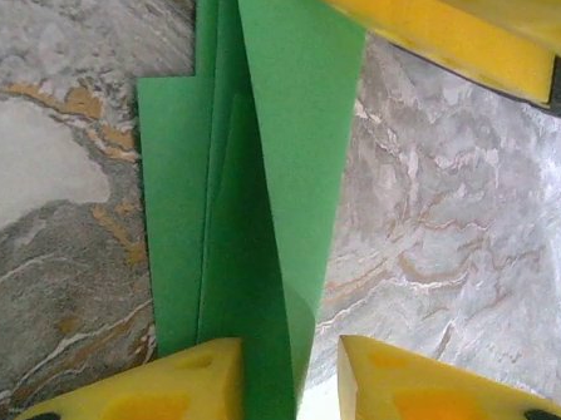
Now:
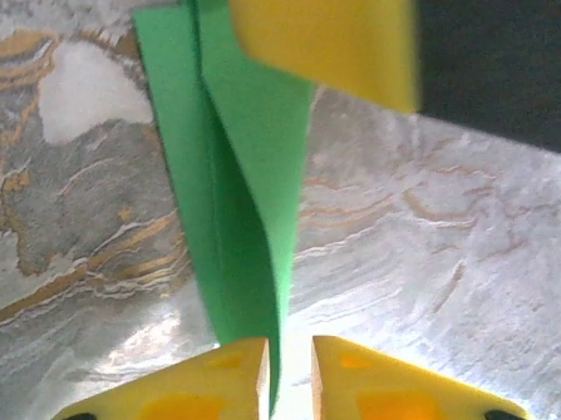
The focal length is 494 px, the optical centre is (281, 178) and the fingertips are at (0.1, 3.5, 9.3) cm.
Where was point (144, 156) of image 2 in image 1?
[97, 246]
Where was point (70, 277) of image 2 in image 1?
out of view
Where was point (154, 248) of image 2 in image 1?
[106, 363]
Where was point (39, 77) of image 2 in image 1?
out of view
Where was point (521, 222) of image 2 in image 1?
[507, 273]
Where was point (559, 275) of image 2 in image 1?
[537, 321]
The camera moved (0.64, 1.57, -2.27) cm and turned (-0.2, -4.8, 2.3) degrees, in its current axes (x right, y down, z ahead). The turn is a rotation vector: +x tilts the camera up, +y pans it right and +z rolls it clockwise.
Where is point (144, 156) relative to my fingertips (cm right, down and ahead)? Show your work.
In image 1: (97, 246)
Lens distortion: small
With the camera's turn undone = (97, 246) rotated by (0.2, 4.8, -2.3) degrees = (146, 249)
Shift in y = 249 - 156 = 93 px
Pixels from centre = 249 - 178 = 71 px
Depth = (focal length * move down - pixels from centre * move ahead) / shift = (494 * 1.57 - 71 * (-2.27)) / 93 = (775.58 - (-161.17)) / 93 = 936.75 / 93 = 10.1 cm
Right of the camera = (x - centre x) * depth / focal length = (144 - 281) * 10.1 / 494 = -2.8 cm
Down from the camera = (y - centre y) * depth / focal length = (156 - 178) * 10.1 / 494 = -0.4 cm
Offset = (right, down, depth) - fingertips = (-2.8, -0.4, 10.1) - (0.1, 3.5, 9.3) = (-2.9, -3.9, 0.8) cm
Between the fingers? no
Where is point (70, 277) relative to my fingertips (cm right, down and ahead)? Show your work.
In image 1: out of view, so can't triangulate
Depth by eye ≈ 9.2 cm
Right of the camera = (x - centre x) * depth / focal length = (70 - 281) * 9.2 / 494 = -3.9 cm
Down from the camera = (y - centre y) * depth / focal length = (277 - 178) * 9.2 / 494 = 1.8 cm
Offset = (right, down, depth) - fingertips = (-3.9, 1.8, 9.2) - (0.1, 3.5, 9.3) = (-4.0, -1.7, -0.1) cm
Between the fingers? maybe
